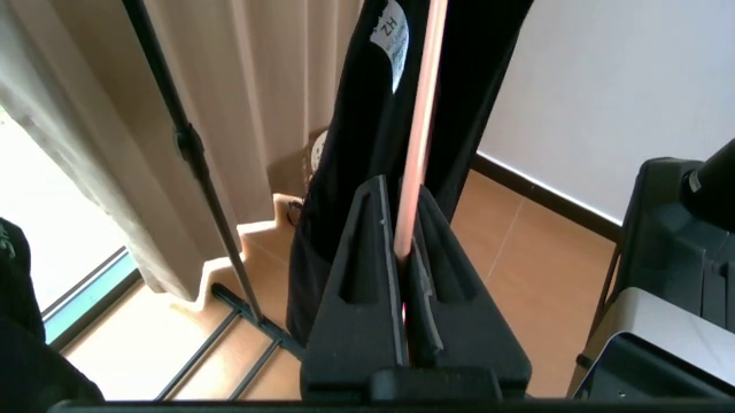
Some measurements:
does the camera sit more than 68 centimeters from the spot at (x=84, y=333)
Yes
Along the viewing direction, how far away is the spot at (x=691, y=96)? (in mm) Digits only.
1094
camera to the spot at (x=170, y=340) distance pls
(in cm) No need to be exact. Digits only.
112
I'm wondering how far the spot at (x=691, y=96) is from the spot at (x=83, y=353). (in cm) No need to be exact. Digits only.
194
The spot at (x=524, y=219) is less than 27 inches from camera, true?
No
